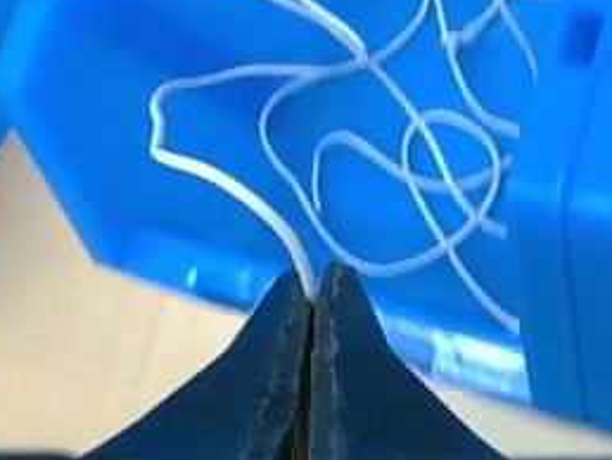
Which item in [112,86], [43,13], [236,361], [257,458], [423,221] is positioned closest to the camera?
[257,458]

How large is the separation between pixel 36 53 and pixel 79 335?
144 mm

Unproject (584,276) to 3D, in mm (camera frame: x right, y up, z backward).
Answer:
(49, -8, -163)

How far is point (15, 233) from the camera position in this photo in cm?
38.1

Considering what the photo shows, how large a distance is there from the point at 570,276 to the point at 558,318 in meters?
0.013

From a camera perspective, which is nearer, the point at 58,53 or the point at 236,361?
the point at 236,361

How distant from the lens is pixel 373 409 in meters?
0.090

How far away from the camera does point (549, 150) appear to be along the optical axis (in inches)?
6.22

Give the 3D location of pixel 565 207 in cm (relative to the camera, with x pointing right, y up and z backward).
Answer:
(4.3, 0.4, -15.5)

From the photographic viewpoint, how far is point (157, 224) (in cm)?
28.3

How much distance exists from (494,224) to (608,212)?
0.398 ft

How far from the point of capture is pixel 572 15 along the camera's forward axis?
16.2 centimetres

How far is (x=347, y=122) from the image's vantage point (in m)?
0.308

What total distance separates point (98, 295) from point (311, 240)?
3.65 inches

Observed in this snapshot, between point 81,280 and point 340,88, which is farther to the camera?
point 81,280

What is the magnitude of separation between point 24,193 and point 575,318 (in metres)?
0.269

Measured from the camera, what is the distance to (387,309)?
0.233 m

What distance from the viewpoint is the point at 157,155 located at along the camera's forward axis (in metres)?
0.267

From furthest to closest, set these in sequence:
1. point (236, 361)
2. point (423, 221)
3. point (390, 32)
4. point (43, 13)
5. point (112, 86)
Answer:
1. point (390, 32)
2. point (423, 221)
3. point (112, 86)
4. point (43, 13)
5. point (236, 361)

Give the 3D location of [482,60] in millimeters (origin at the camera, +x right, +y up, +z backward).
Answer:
(55, 53, -287)

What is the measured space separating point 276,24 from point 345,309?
19.9 cm

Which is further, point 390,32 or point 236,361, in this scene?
point 390,32

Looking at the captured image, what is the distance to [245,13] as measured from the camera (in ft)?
0.958
